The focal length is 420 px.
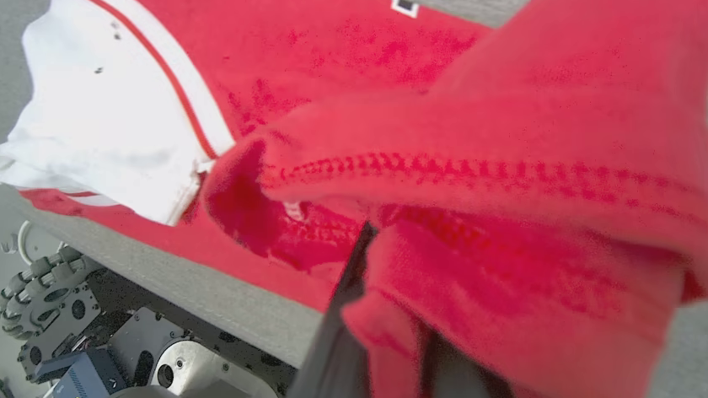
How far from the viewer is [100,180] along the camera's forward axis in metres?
0.228

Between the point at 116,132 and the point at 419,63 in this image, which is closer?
the point at 419,63

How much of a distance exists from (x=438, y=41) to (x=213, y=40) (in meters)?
0.112

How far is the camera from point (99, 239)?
276 mm

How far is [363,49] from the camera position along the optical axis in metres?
0.187

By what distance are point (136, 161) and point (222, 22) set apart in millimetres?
83

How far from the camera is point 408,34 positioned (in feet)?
0.596

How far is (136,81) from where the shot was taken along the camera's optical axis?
22.5 cm

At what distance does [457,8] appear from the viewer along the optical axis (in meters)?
0.176

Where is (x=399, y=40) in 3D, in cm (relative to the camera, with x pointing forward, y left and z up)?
(18.3, -2.0, 7.0)

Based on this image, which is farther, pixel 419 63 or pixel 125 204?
pixel 125 204

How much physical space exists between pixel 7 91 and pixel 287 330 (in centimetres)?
26.5

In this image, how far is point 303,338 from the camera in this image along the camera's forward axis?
0.220 m

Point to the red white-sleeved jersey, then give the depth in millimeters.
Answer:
(329,46), 192 millimeters

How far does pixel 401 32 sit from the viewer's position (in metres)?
0.183

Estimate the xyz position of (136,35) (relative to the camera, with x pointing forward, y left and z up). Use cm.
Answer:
(22.7, 11.3, 8.5)

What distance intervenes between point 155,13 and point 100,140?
0.073m
